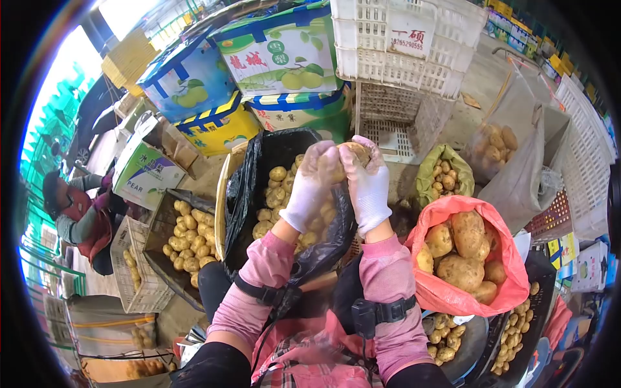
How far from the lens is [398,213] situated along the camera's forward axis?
2.610 ft

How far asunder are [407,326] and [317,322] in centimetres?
41.3

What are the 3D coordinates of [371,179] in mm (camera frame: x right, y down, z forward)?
(77, -44, 285)

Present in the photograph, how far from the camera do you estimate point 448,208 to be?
32.8 centimetres

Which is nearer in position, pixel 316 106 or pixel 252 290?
pixel 252 290

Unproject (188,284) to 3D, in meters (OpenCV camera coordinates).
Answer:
(-0.590, 0.338, 0.703)

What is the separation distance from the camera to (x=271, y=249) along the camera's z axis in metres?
0.303

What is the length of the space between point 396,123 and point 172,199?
1.332 m

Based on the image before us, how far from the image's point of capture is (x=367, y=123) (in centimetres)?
100.5

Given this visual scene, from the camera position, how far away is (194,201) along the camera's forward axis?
0.766 meters

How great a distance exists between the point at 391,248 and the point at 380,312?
10.7cm

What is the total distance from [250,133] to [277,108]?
27.0 centimetres

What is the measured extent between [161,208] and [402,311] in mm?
1144

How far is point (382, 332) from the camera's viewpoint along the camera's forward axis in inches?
10.89

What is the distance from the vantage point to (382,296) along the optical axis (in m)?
0.283

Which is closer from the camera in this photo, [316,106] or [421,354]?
[421,354]

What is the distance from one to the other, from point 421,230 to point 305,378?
31.9 cm

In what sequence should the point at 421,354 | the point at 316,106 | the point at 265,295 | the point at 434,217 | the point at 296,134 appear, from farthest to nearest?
the point at 316,106, the point at 296,134, the point at 434,217, the point at 265,295, the point at 421,354

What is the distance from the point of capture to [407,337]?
0.251m

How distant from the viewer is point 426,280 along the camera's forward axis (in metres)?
0.320

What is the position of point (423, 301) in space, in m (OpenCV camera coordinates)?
(0.234, 0.209, 0.368)

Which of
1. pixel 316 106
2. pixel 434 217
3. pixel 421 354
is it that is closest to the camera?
pixel 421 354

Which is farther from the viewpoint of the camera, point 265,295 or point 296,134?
point 296,134
